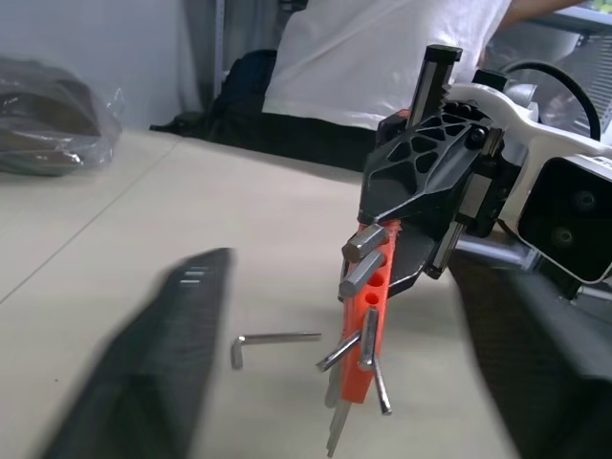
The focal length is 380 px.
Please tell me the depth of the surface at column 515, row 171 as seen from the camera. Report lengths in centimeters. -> 15 cm
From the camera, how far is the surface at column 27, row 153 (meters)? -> 0.41 m
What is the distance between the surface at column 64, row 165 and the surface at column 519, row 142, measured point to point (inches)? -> 19 in
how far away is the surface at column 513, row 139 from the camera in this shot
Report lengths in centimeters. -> 16 cm
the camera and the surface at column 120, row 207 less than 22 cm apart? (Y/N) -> N
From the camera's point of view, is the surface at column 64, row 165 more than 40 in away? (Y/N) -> N
